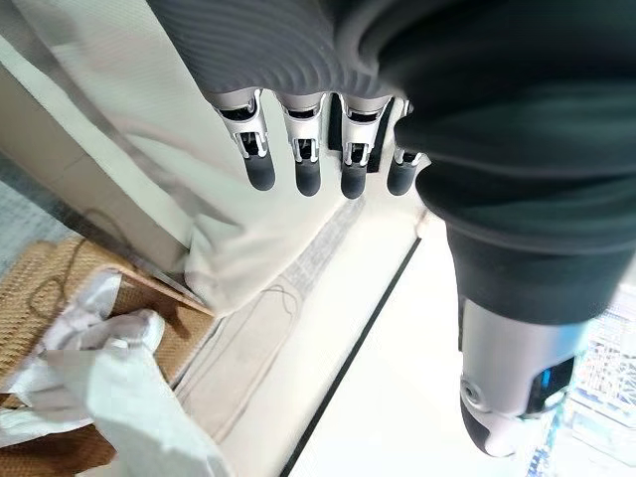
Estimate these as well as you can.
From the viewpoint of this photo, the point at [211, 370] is 1036 millimetres away.
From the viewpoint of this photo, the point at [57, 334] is 460 millimetres away.
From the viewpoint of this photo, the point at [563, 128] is 42 millimetres away.
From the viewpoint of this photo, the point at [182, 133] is 332 millimetres away.
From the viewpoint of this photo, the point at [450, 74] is 50 millimetres away.
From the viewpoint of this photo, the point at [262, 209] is 432 millimetres away.
